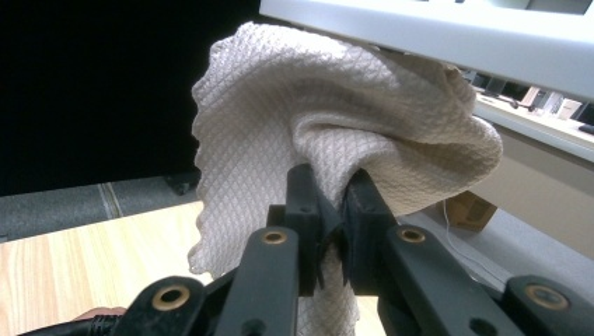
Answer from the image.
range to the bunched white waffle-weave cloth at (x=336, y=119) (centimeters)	10
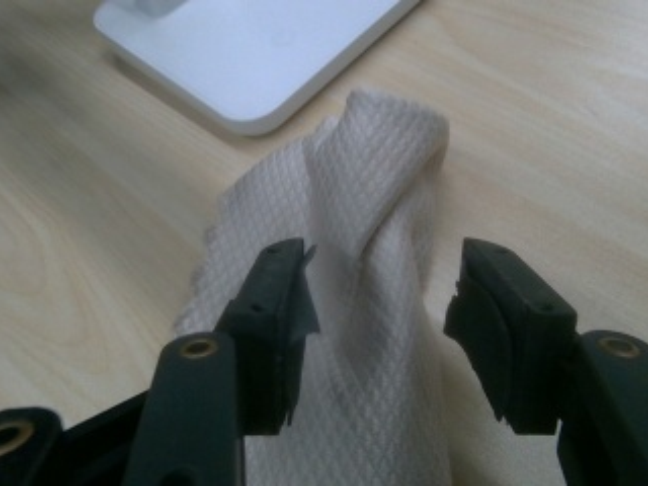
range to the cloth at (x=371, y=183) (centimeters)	11
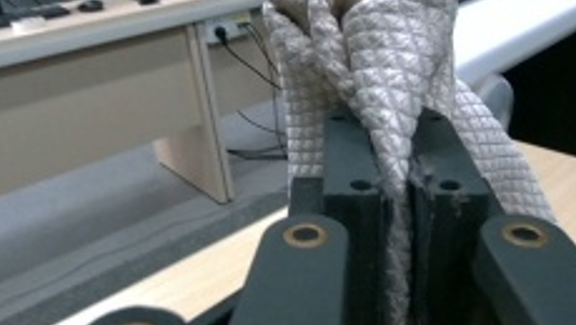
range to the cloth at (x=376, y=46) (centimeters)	10
